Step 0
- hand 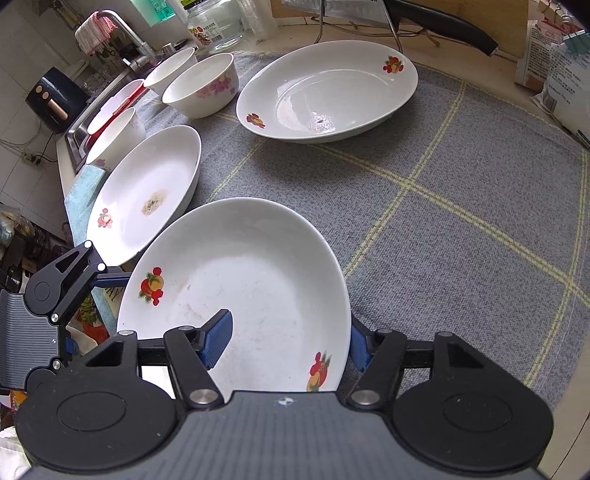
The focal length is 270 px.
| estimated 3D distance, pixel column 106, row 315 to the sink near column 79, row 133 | 99 centimeters |
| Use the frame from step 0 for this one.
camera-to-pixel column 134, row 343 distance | 8 centimeters |
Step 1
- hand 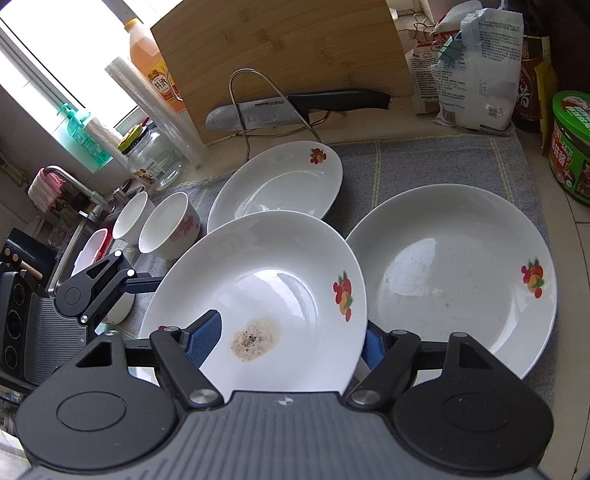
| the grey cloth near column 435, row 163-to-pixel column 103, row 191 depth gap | 65 centimeters |
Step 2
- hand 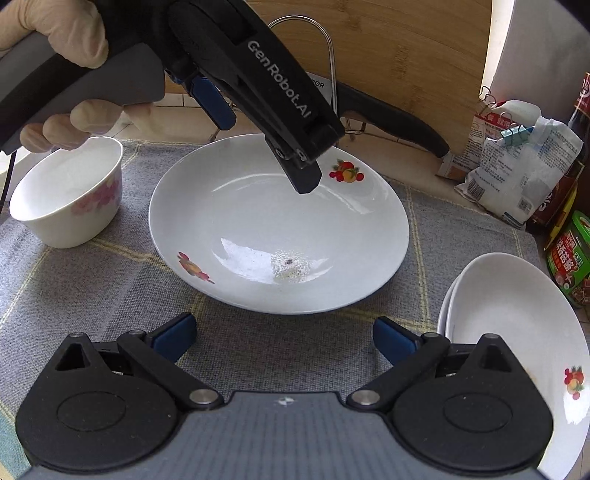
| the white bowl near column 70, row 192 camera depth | 19 centimeters |
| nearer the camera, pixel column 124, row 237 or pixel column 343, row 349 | Pixel column 343, row 349 |
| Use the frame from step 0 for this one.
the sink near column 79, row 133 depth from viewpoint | 78 centimeters |
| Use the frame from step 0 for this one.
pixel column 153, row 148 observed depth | 30 centimeters |
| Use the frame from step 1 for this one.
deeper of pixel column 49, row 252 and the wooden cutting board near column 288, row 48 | Pixel column 49, row 252 |
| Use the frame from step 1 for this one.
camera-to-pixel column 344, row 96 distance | 28 centimeters |
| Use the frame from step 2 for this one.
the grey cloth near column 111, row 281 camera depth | 16 centimeters |
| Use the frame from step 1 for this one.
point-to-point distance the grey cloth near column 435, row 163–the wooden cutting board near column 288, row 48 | 23 centimeters |
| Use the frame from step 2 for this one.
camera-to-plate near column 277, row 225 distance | 20 centimeters |
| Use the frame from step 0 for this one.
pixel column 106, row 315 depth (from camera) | 24 centimeters |
